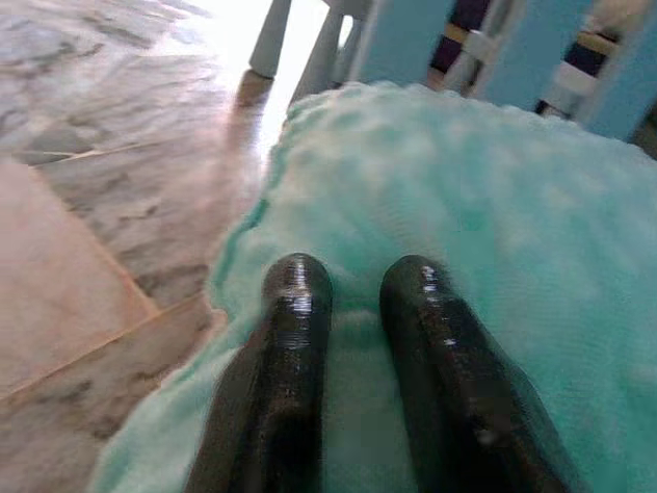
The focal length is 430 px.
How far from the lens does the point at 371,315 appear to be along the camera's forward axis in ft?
0.33

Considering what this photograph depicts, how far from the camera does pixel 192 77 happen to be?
38.67 inches

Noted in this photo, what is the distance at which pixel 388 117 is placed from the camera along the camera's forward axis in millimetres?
172

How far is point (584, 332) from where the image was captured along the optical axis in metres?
0.10

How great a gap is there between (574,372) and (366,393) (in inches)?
1.96

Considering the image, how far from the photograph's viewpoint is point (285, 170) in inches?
6.08

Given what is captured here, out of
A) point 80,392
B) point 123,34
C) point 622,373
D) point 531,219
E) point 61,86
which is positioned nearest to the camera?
point 622,373

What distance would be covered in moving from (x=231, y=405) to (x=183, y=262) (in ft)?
1.86

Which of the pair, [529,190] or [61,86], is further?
[61,86]

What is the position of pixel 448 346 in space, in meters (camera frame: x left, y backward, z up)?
(-0.019, -0.067, -0.016)

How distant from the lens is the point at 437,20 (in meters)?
0.26

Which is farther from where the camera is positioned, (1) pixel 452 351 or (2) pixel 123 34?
(2) pixel 123 34

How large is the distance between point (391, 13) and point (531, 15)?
92 millimetres

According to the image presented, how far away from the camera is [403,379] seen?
0.08 m

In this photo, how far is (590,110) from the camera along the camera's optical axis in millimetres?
323

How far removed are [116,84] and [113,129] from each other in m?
0.16

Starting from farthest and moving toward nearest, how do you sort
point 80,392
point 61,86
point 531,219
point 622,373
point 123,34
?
point 123,34
point 61,86
point 80,392
point 531,219
point 622,373

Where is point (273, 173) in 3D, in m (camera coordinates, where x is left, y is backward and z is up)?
(0.021, -0.159, 0.027)

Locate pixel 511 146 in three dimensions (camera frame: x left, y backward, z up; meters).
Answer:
(-0.072, -0.164, 0.039)

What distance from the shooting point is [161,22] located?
1.15m

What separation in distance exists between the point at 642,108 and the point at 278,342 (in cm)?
35.2

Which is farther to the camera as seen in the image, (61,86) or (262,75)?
(262,75)

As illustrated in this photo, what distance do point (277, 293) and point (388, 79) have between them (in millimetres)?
233
